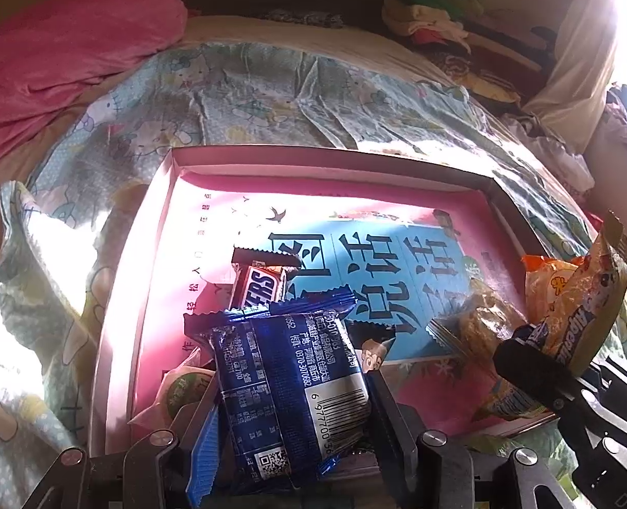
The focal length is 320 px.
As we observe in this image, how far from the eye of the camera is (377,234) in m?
0.23

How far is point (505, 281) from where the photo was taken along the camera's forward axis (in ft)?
0.73

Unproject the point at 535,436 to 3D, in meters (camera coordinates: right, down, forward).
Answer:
(0.145, 0.109, 0.140)

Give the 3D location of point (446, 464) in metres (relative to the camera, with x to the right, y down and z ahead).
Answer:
(0.033, 0.049, 0.059)

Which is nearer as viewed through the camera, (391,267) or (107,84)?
(391,267)

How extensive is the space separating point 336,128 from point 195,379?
32.2 cm

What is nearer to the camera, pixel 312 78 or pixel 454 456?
pixel 454 456

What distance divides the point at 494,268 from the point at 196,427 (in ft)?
0.79

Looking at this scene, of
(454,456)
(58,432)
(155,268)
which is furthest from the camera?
(155,268)

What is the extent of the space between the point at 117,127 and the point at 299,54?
32.9 centimetres

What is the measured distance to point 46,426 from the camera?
0.284ft

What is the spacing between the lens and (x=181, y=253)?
0.629ft

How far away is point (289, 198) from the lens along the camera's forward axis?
0.798ft

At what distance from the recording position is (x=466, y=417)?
145 mm

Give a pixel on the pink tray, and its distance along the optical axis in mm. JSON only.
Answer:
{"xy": [143, 273], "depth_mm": 171}

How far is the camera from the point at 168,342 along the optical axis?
0.15 meters

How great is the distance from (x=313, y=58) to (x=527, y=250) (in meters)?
0.45

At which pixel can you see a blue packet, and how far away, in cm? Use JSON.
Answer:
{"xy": [288, 381], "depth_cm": 9.5}

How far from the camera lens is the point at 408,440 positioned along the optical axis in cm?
7.1
